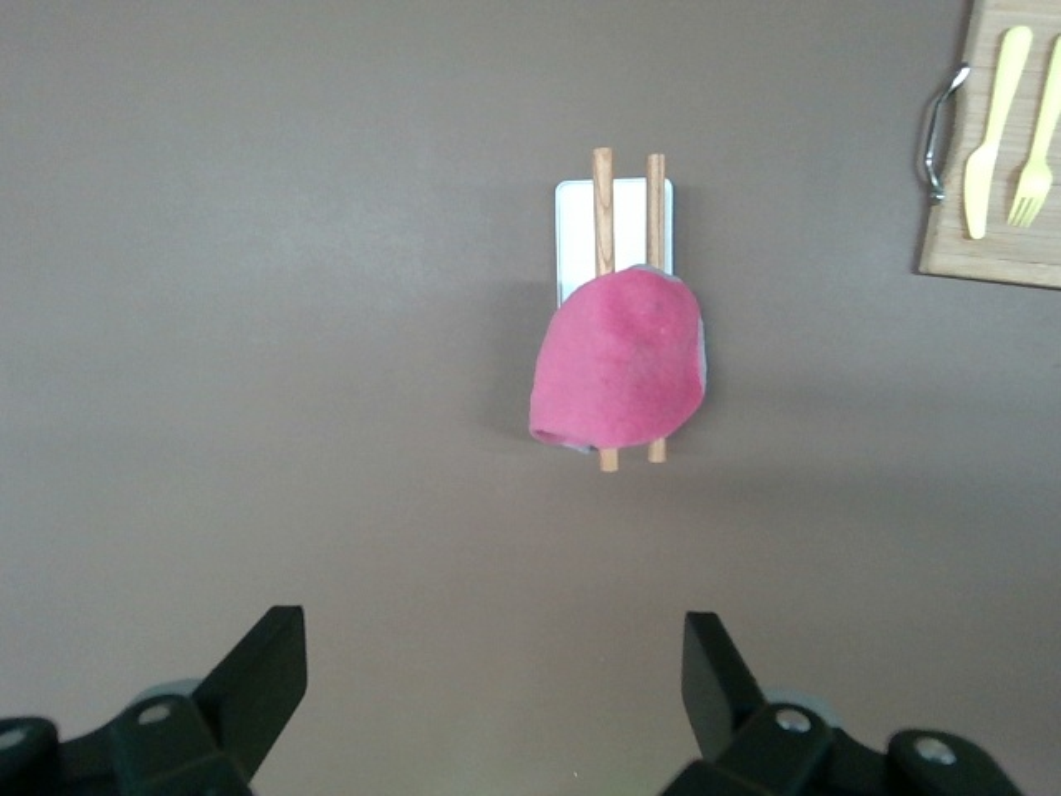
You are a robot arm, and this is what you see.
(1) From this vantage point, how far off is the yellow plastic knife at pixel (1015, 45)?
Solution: 21.2 inches
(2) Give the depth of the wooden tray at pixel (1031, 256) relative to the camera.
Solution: 22.5 inches
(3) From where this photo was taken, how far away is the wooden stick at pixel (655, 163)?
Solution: 19.2 inches
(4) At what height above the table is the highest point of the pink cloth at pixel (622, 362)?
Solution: 5.3 inches
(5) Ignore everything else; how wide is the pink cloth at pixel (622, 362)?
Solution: 5.4 inches
